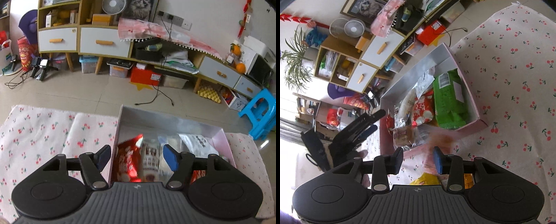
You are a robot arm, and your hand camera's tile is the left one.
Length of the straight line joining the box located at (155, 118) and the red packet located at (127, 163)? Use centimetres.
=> It's about 11 centimetres.
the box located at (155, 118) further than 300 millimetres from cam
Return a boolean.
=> False
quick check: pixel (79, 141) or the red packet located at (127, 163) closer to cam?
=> The red packet located at (127, 163), by the look of it.
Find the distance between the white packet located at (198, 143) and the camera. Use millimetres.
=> The depth is 226 millimetres.
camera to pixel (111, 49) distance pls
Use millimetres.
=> 765 millimetres, roughly.
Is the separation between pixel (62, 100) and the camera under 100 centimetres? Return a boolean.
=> True
